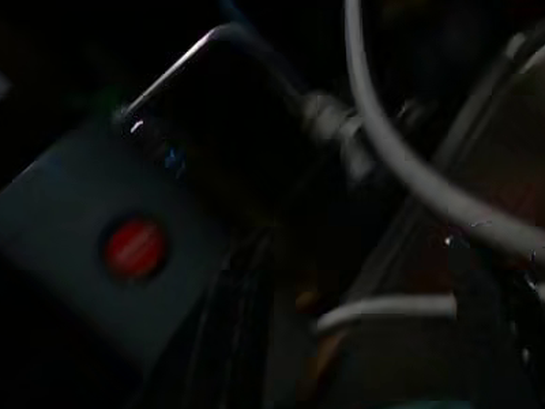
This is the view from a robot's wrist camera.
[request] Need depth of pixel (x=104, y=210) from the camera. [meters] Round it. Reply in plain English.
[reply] Depth: 0.40m.
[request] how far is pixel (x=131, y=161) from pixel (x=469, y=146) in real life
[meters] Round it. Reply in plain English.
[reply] Close to 0.37m.
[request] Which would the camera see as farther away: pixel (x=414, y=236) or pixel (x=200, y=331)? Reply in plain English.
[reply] Pixel (x=414, y=236), I'd say.
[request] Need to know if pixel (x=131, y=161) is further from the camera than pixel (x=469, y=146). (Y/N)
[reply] N
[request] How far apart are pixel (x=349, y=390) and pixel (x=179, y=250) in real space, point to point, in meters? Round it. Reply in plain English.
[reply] The distance is about 0.18m.
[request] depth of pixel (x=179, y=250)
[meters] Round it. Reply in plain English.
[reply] Maybe 0.42m.
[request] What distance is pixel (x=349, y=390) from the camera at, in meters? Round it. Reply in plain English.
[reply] Estimated at 0.47m.
